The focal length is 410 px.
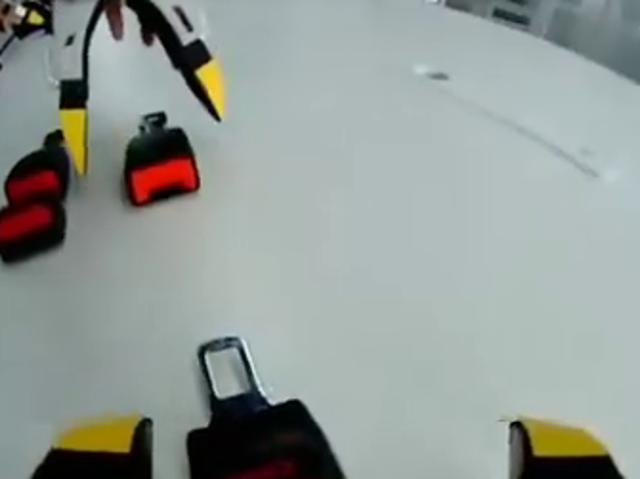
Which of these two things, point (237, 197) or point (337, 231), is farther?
point (237, 197)

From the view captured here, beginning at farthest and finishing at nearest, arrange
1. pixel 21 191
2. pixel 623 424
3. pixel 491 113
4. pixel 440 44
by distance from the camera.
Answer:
pixel 440 44 > pixel 491 113 > pixel 21 191 > pixel 623 424

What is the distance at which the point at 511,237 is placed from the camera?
240 millimetres

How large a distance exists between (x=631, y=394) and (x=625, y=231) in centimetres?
15.1

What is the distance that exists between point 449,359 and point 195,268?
5.56 inches

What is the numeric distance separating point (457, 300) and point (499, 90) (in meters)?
0.367

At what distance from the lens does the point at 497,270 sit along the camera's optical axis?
0.218 meters

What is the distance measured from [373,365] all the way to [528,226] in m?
0.155

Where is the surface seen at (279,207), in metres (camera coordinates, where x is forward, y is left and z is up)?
(0.258, 0.026, 0.021)

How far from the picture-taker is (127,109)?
389mm

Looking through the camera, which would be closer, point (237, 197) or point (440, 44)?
point (237, 197)

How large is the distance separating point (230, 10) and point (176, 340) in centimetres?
92.9

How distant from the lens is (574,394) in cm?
15.6

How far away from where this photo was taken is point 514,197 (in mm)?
273

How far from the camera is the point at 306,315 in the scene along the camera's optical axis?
19.4 cm

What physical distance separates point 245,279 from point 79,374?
101 millimetres

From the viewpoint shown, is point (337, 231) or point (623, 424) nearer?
point (623, 424)

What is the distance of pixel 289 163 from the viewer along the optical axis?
298mm

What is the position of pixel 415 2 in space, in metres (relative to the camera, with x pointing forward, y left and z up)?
(1.017, -0.282, 0.698)

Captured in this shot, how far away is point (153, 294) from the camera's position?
20.0 cm

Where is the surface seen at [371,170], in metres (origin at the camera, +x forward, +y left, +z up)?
(0.292, -0.038, 0.051)

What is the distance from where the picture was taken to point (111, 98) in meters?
0.422

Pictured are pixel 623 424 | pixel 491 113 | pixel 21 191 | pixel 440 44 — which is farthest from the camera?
pixel 440 44
